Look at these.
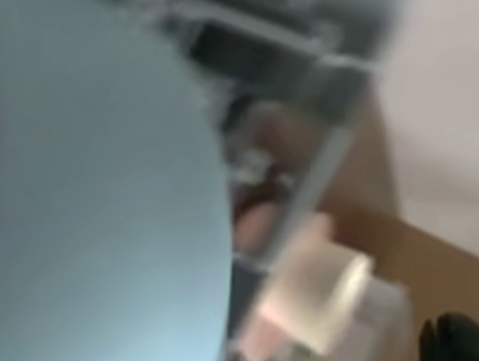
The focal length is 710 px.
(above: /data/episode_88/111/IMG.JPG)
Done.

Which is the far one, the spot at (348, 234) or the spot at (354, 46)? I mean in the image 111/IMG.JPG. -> The spot at (348, 234)
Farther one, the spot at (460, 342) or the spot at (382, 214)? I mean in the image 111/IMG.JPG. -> The spot at (382, 214)
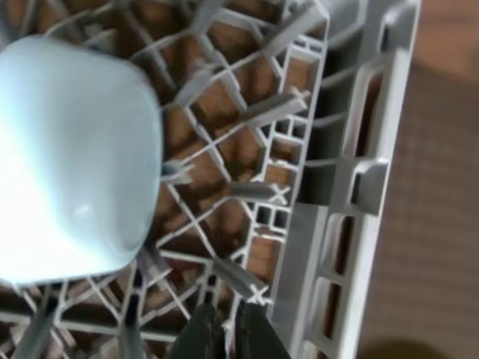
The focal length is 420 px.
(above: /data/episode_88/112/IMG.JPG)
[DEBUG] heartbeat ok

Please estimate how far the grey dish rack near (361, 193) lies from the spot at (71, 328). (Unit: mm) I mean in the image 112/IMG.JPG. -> 200 mm
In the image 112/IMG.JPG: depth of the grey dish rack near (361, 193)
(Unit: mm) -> 246 mm
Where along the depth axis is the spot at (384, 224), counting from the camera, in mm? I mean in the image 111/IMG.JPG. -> 1100 mm
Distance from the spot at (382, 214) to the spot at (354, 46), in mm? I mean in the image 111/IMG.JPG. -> 756 mm
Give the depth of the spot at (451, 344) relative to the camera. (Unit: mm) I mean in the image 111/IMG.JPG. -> 96 mm
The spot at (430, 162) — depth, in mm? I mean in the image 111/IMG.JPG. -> 872 mm
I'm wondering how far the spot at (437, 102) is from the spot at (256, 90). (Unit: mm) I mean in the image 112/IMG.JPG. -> 170 mm
